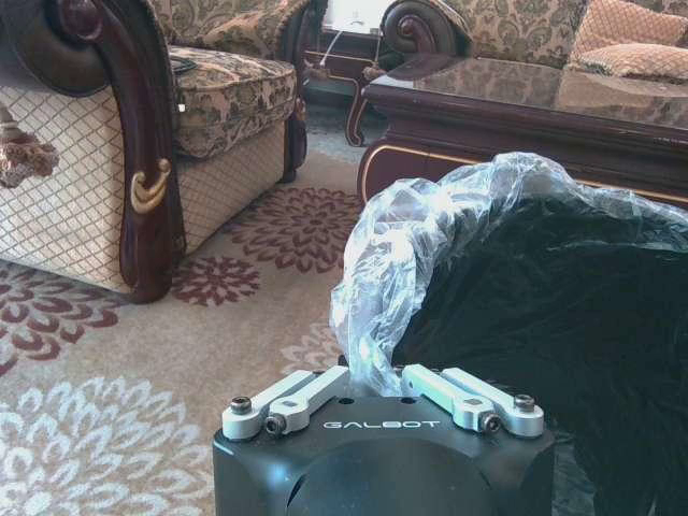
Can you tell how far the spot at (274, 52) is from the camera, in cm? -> 131.7cm.
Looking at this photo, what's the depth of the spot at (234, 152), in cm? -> 118.3cm.
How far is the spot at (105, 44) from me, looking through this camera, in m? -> 0.683m.
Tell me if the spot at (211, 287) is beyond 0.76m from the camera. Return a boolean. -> True
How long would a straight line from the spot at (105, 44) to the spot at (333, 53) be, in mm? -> 1475mm.
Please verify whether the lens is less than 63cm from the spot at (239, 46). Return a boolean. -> False
